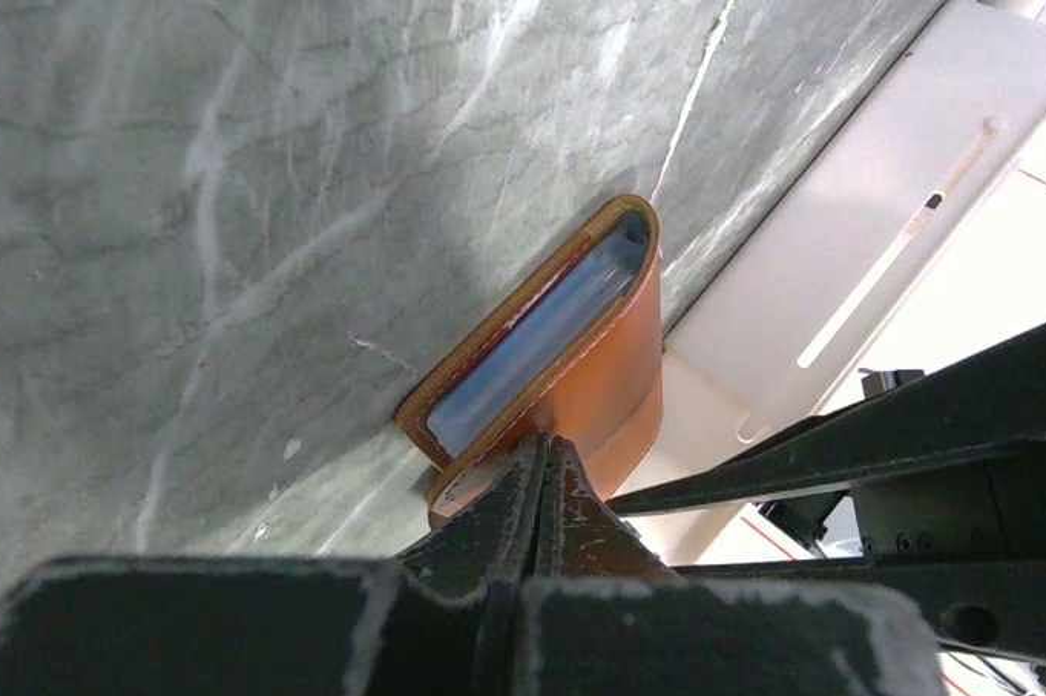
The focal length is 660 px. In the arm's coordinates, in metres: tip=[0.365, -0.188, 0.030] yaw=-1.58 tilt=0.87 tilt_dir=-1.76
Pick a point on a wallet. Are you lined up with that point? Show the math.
Wallet: pixel (552, 371)
Spot straight below the gripper: (477, 391)
Offset right in the picture ~ 0.008 m
Offset up in the picture ~ 0.019 m
Picture right, in the arm's axes = (cos(yaw), sin(yaw)) = (cos(-1.58), sin(-1.58)) = (-0.009, -1.000)
Picture up, in the arm's axes = (-sin(yaw), cos(yaw)) = (1.000, -0.009)
Move = offset right * picture right + offset up * picture up = 0.008 * (-0.009, -1.000) + 0.019 * (1.000, -0.009) = (0.019, -0.008) m
New position = tip + move = (0.365, -0.188) + (0.019, -0.008) = (0.384, -0.196) m
Length of the move = sqrt(0.019**2 + (-0.008)**2) = 0.021 m
Lined up (within 0.02 m)? 0.021 >= 0.02, so no
